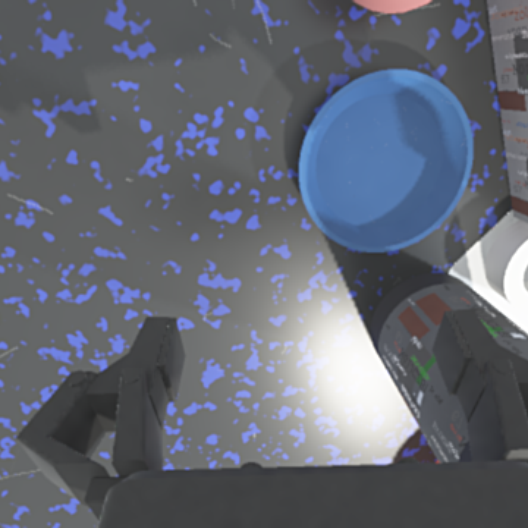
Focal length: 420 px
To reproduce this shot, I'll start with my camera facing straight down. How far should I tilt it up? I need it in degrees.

24

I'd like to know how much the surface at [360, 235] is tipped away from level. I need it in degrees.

54

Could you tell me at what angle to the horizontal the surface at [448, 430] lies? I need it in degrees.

90

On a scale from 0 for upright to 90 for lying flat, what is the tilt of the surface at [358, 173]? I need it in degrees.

90

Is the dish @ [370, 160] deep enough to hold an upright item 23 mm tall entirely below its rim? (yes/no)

No.

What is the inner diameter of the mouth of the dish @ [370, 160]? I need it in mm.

81

